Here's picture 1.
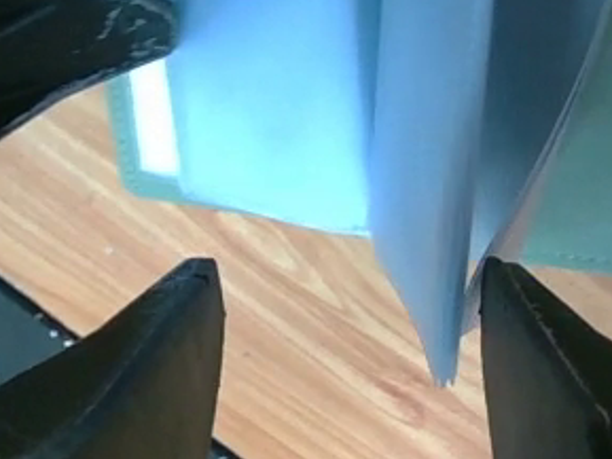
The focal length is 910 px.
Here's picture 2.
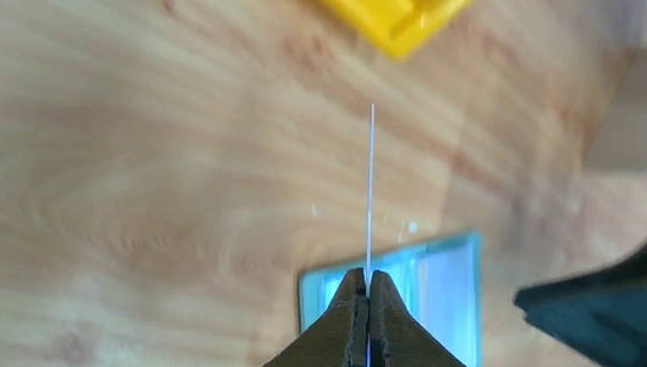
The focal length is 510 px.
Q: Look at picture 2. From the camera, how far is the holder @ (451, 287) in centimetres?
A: 33.2
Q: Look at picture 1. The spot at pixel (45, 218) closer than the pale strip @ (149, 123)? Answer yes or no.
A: no
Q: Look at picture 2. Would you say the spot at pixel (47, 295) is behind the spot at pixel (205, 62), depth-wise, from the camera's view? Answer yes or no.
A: no
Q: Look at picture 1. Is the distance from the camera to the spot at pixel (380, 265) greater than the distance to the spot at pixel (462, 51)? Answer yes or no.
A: yes
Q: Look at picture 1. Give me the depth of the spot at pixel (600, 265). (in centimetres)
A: 19.2
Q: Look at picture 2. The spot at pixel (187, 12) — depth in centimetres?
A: 22.4
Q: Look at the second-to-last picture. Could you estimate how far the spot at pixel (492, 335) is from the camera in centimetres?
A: 12.9
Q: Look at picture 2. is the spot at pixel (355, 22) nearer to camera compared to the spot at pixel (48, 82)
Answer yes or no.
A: no
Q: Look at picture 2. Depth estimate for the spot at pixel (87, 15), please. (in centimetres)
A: 20.0
